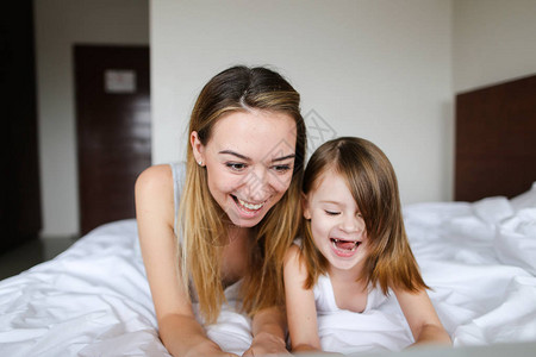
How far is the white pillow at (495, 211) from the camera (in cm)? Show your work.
Endpoints: (473, 211), (513, 211)
Real size ≈ 13.4 cm
Size in the image = 513 - 473 = 40 px
Focal length ≈ 360 px
Distance = focal length · real size / size in the image = 360 · 13.4 / 40 = 120.6 cm
